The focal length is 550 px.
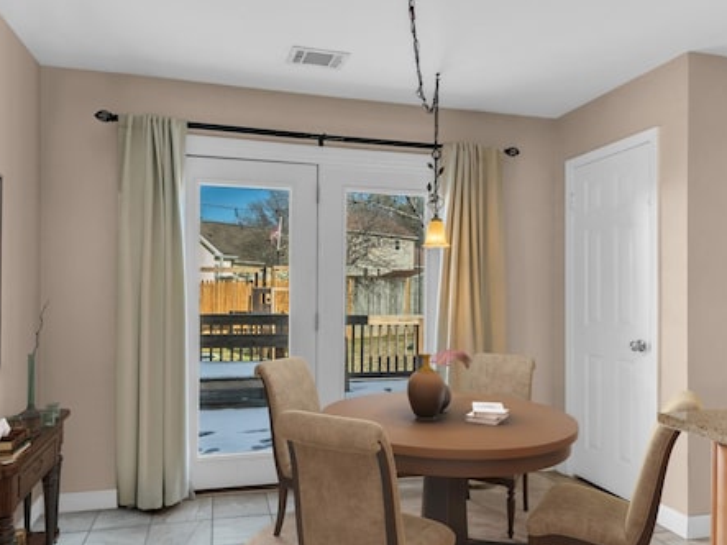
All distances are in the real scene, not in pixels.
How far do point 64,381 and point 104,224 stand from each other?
0.99m

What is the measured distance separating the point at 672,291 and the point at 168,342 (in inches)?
118

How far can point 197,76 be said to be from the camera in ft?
11.4

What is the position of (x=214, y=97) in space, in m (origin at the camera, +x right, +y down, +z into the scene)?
(-0.99, -1.15, 3.61)

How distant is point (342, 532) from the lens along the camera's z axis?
1.81 meters

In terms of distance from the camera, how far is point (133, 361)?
325cm

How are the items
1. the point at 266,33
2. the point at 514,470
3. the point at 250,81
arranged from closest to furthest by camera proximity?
the point at 514,470 < the point at 266,33 < the point at 250,81

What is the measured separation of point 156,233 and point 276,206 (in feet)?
2.72

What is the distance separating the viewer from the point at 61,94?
3303 mm

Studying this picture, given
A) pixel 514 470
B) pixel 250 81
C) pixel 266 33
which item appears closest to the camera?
pixel 514 470

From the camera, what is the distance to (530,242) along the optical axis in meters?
4.30

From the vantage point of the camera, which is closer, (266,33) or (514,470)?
(514,470)

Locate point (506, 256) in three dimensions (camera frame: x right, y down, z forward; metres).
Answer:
(1.09, -0.11, 4.24)

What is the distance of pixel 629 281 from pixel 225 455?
2.88 m

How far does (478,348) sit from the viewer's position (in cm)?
396

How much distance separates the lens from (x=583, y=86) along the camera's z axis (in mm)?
3714

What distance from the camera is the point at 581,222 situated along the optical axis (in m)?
4.06

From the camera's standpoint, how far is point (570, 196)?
4.19 m

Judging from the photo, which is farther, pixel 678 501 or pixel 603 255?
pixel 603 255

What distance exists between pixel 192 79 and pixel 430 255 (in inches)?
80.3

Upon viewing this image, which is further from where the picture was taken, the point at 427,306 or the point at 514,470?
the point at 427,306

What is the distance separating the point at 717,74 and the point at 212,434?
3762 mm

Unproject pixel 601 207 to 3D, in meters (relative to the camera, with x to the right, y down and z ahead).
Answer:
(1.63, -0.44, 3.86)
